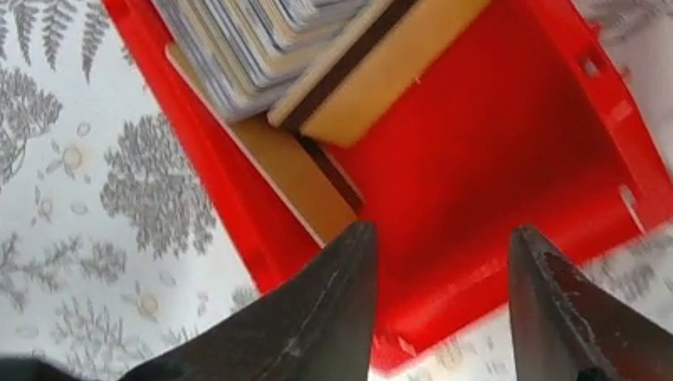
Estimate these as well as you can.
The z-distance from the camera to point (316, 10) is 22cm.
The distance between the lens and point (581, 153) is 26cm.
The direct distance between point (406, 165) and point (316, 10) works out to 9cm.
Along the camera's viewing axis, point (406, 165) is 28cm out.
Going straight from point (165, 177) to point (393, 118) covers 10cm.
